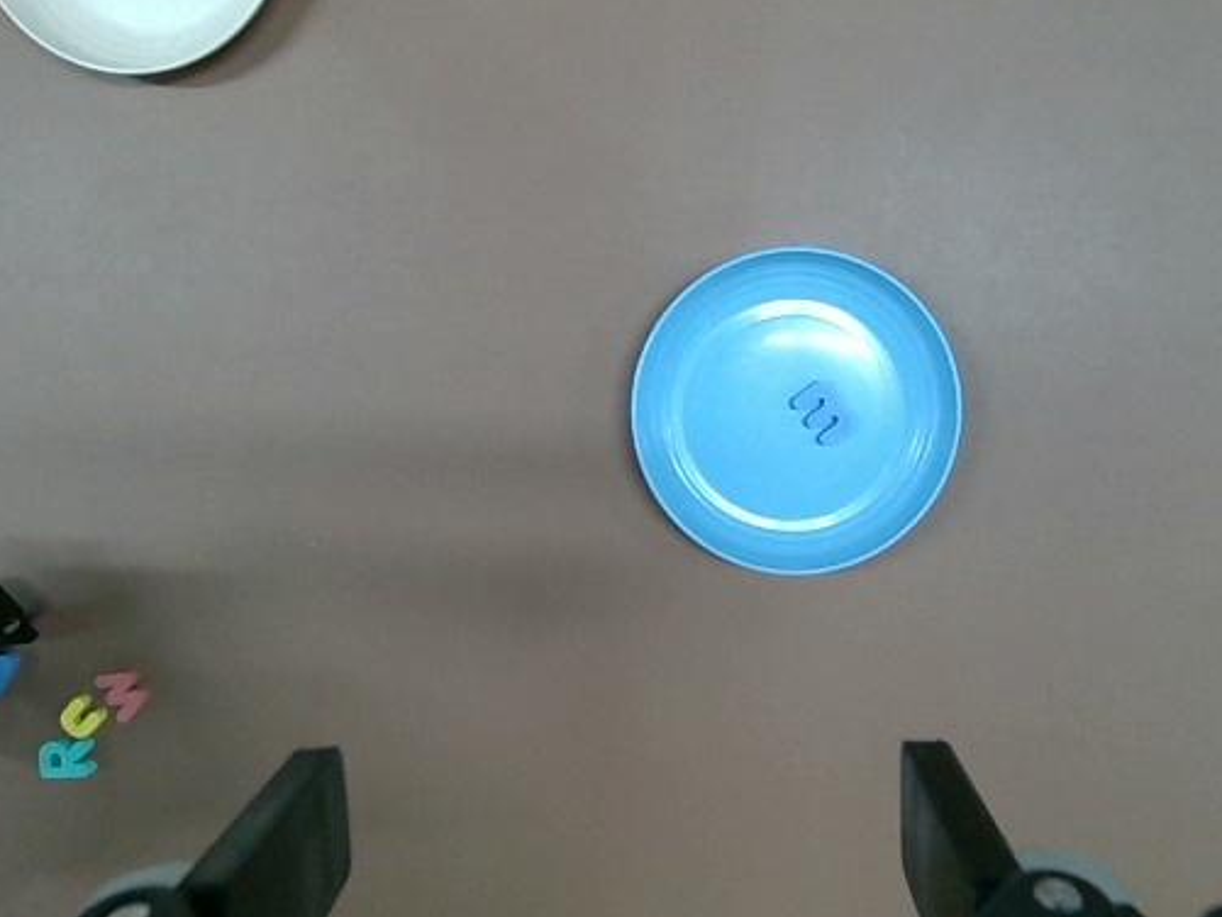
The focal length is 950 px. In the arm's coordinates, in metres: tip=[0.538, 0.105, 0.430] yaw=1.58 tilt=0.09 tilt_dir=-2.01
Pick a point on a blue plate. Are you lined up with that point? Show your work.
Blue plate: at (793, 410)
Spot straight below the gripper: (718, 455)
Gap right in the image: about 0.047 m
Gap up in the image: about 0.027 m
Image right, in the arm's axes = (cos(yaw), sin(yaw)) = (cos(1.58), sin(1.58)) = (-0.009, 1.000)
Image up, in the arm's axes = (-sin(yaw), cos(yaw)) = (-1.000, -0.009)
Move = gap right * image right + gap up * image up = 0.047 * (-0.009, 1.000) + 0.027 * (-1.000, -0.009) = (-0.027, 0.047) m
New position = tip + move = (0.538, 0.105) + (-0.027, 0.047) = (0.511, 0.152) m
Distance to move = sqrt((-0.027)^2 + 0.047^2) = 0.054 m
Lined up (within 0.02 m)? 0.054 >= 0.02, so no
